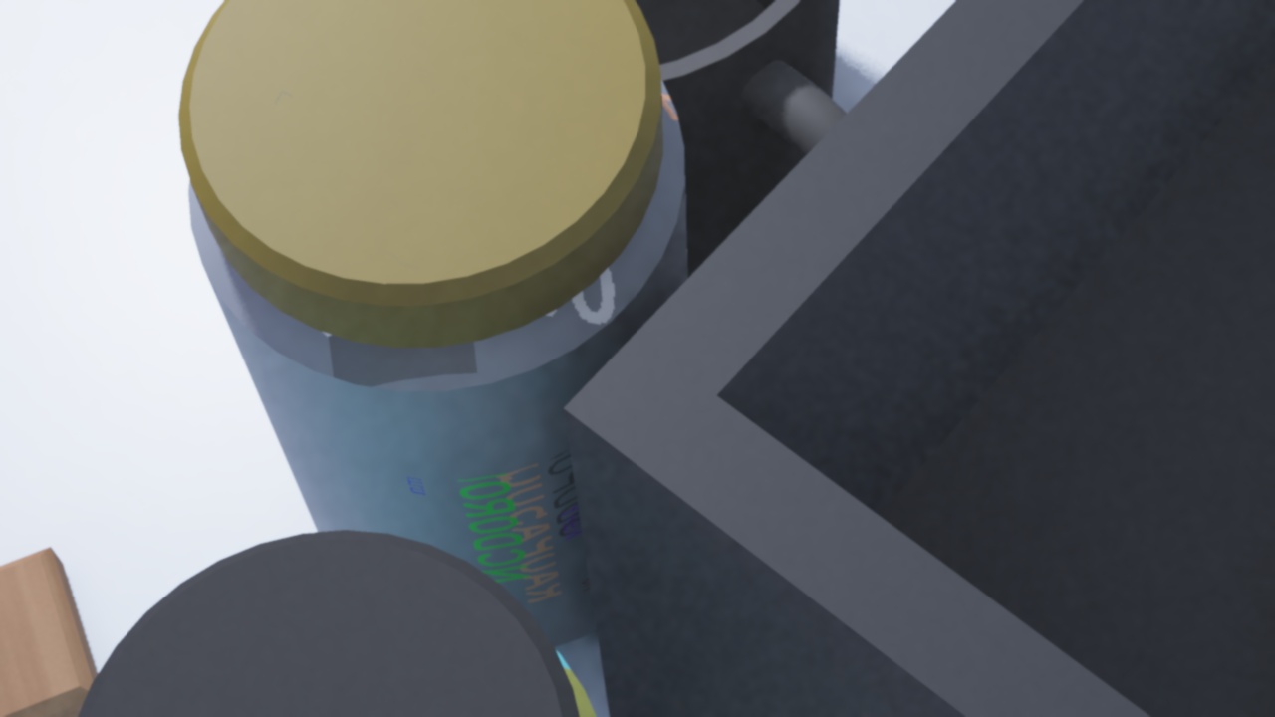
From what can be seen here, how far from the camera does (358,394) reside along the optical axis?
277 mm

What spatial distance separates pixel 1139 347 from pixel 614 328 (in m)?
0.146

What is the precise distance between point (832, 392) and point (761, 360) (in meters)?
0.039

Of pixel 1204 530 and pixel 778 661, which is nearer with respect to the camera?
pixel 778 661

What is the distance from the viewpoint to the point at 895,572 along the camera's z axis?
24.6cm

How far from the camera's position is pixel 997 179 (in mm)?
303

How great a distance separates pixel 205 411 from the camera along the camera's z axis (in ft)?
1.292

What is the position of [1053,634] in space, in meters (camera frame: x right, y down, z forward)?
(0.072, 0.048, 0.364)

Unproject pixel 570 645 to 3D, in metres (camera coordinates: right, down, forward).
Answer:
(-0.012, 0.050, 0.370)

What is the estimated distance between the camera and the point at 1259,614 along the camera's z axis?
1.197ft

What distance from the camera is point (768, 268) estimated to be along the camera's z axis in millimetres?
266

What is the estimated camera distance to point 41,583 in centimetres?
36.6

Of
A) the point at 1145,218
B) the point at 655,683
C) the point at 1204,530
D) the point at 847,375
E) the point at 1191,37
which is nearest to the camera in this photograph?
the point at 847,375

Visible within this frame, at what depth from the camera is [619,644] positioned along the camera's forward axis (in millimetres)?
323

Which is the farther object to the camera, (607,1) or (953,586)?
(607,1)

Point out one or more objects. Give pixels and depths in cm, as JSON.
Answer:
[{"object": "jar", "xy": [436, 254], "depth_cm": 26.0}]

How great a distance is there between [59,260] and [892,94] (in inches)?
7.81

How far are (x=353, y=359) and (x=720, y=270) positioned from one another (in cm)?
4.9
